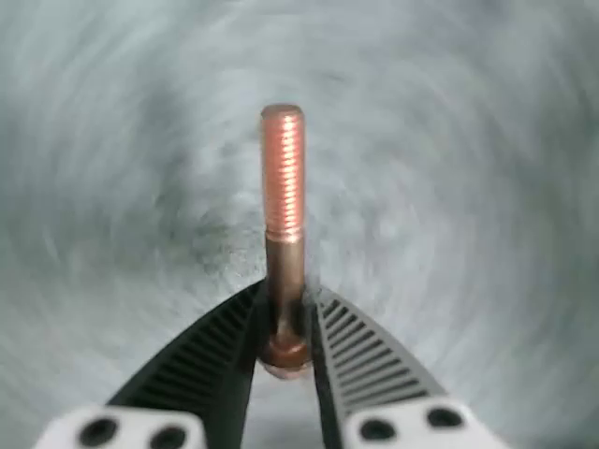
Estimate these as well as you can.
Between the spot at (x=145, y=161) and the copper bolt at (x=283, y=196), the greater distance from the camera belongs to the spot at (x=145, y=161).
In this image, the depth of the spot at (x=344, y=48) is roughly 14.0 centimetres.
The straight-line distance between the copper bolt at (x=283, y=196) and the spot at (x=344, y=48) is 6.6 centimetres.
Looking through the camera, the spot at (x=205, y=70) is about 14.4 centimetres away.
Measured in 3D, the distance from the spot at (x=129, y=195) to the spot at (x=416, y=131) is 10.9 centimetres.
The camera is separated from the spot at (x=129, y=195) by 16.1 centimetres.
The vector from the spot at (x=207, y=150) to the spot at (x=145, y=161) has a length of 2.4 centimetres.
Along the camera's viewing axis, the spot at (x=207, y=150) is 15.3 centimetres out.
